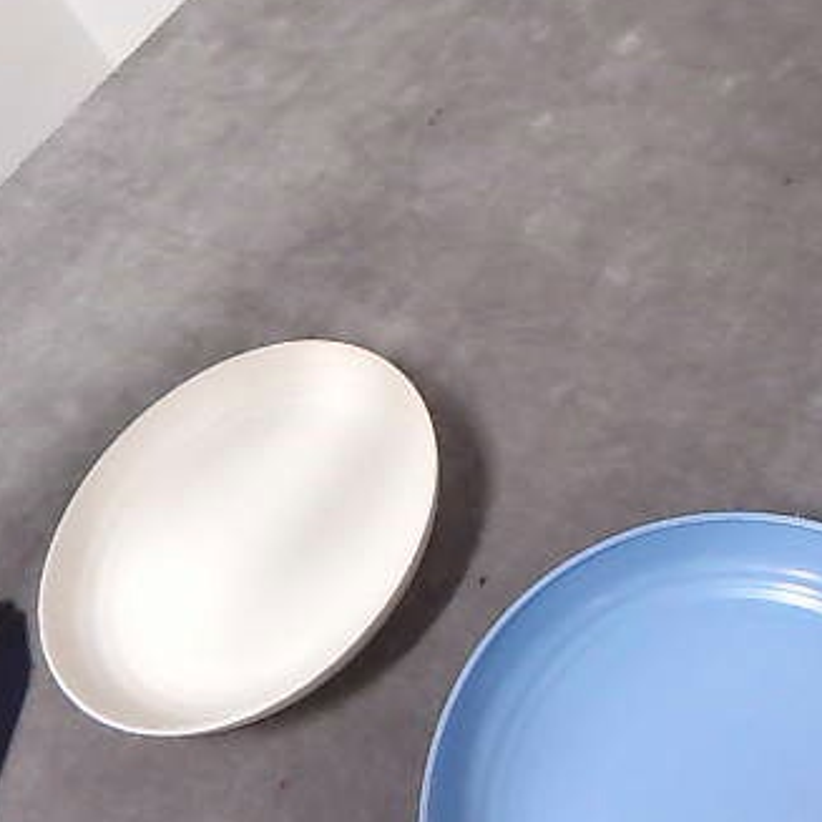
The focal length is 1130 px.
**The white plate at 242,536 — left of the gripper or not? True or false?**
true

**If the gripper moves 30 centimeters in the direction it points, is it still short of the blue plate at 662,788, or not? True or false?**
false

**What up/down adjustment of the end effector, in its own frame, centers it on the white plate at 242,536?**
19.1 centimeters down

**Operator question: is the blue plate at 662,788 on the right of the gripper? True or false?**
true

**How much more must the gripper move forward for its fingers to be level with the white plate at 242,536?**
35.3 centimeters

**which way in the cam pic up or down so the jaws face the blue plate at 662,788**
down

